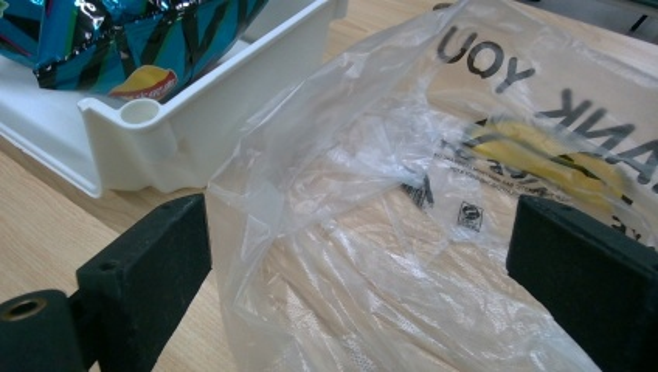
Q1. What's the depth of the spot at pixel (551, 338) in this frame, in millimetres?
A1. 175

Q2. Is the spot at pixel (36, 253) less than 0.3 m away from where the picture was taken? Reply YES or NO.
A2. YES

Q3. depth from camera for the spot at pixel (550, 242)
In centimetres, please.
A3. 7.8

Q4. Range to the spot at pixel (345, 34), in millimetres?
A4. 345

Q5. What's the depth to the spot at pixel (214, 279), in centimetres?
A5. 18.2

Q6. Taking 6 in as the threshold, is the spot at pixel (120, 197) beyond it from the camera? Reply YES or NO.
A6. YES

